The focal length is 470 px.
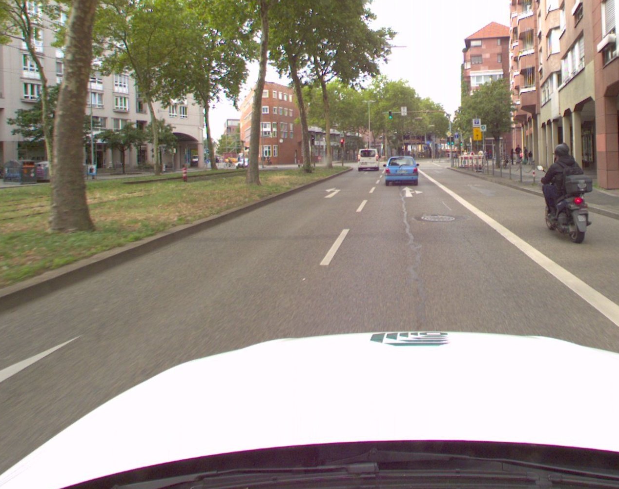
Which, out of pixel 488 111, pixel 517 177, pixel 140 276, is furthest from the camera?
pixel 488 111

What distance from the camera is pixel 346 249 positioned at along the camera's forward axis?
7649mm

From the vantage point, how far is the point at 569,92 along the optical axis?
20.2 metres

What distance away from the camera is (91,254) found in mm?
7423

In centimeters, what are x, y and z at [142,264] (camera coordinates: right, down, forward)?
(-219, 20, 729)

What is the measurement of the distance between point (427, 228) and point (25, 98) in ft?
169

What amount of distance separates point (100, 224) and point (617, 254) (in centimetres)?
902

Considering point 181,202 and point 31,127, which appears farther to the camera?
point 31,127

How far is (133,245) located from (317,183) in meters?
16.6

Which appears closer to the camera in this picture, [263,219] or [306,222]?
[306,222]

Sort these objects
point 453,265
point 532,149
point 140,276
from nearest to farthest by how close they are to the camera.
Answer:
point 453,265
point 140,276
point 532,149

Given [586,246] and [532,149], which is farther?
[532,149]

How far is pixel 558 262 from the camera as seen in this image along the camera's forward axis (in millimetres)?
6069

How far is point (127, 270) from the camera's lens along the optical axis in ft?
23.2

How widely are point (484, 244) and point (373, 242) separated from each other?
1.84 metres

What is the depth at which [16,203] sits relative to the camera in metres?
17.6

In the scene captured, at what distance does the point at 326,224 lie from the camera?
33.7ft

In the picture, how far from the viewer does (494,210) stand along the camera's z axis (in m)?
11.4

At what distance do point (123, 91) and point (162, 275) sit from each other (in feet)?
198

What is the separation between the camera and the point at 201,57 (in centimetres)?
4218

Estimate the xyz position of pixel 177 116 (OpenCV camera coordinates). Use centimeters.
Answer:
(-1820, -1838, 7075)

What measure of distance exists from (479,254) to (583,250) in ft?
5.37

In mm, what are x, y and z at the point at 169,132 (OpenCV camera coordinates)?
(-16353, -13723, 60254)
